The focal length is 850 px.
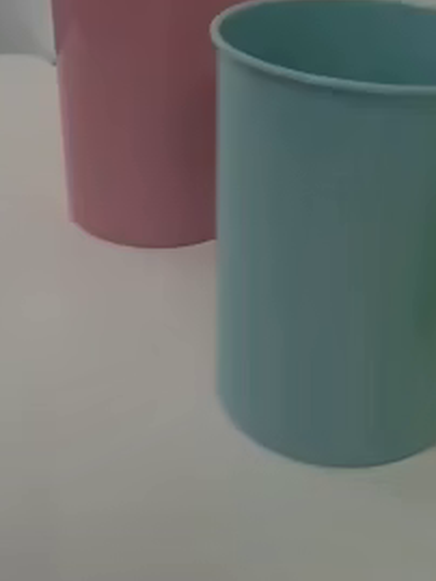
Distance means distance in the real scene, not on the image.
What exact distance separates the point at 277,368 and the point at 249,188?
101 mm

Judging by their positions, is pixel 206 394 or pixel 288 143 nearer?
pixel 288 143

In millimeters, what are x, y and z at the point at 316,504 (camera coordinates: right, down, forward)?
(53, 113, 457)

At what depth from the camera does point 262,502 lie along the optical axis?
1.505 feet

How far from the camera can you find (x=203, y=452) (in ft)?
1.61

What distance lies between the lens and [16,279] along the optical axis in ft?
2.10

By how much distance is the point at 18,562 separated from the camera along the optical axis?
0.42 metres

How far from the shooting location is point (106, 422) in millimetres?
511

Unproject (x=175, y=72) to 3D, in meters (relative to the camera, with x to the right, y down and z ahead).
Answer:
(-0.030, -0.156, 0.601)

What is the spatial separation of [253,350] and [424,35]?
0.21 metres

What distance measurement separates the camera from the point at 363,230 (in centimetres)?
39.5

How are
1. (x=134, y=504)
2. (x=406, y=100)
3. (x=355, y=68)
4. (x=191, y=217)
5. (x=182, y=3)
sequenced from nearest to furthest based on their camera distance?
(x=406, y=100) → (x=134, y=504) → (x=355, y=68) → (x=182, y=3) → (x=191, y=217)

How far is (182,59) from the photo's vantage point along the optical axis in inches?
23.45

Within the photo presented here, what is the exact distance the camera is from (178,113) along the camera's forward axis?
0.62 m

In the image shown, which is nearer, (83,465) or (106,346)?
(83,465)

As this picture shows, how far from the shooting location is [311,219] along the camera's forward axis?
40.0 cm

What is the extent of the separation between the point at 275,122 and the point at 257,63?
27 millimetres

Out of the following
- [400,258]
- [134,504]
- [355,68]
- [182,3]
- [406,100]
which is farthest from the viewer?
[182,3]

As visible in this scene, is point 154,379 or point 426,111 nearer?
point 426,111

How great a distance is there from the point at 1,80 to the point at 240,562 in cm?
74.8

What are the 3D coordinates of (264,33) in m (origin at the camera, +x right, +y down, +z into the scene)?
(0.027, -0.149, 0.484)

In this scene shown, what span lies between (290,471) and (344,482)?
0.03 m

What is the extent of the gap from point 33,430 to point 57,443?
0.02m
